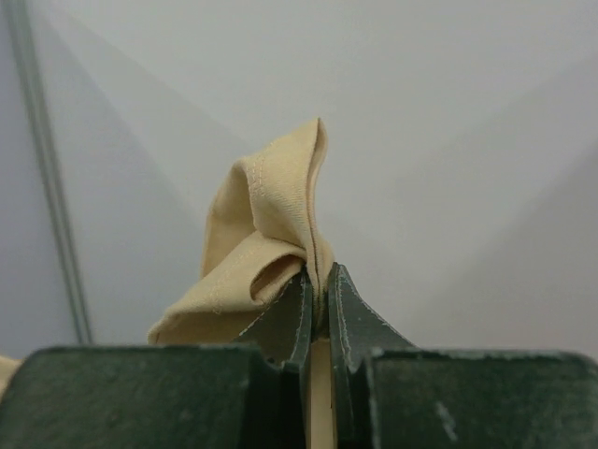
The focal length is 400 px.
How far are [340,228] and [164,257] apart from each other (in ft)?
1.348

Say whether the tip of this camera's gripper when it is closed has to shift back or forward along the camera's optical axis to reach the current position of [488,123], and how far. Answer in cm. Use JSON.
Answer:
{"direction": "forward", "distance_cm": 43.4}

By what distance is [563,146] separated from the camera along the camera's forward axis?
0.552 m

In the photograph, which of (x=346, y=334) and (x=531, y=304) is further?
(x=531, y=304)

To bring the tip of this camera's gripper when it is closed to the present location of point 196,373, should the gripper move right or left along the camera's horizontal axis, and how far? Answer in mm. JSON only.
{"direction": "left", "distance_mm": 18}

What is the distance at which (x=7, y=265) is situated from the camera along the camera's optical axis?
34.67 inches

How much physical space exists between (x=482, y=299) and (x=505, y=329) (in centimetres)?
6.5

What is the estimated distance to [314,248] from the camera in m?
0.128

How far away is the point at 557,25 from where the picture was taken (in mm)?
518

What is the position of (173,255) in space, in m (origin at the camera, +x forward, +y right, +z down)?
(0.888, -0.268, 0.067)

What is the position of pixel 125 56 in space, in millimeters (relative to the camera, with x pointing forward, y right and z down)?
(798, -332, -323)

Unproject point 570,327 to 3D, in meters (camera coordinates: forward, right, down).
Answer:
(0.616, 0.438, 0.167)

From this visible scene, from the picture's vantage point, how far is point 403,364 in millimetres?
33

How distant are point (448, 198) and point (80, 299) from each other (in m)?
0.904

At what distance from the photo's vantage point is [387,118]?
63.9 cm

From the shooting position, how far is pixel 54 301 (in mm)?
993

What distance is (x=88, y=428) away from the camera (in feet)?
0.103

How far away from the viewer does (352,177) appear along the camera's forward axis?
27.09 inches

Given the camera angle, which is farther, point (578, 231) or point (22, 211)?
point (22, 211)

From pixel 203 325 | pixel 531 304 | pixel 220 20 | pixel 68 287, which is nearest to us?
pixel 203 325

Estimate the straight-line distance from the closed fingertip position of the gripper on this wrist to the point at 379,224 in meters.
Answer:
0.559

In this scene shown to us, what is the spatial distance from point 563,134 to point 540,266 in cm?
20.4

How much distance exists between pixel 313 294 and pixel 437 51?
58.4 centimetres

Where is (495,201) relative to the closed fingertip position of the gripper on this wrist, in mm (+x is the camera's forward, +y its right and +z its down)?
(459, 298, -54)

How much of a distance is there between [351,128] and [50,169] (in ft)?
2.301

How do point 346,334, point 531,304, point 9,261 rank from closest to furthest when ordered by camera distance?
point 346,334 → point 531,304 → point 9,261

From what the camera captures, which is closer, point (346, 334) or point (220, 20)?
point (346, 334)
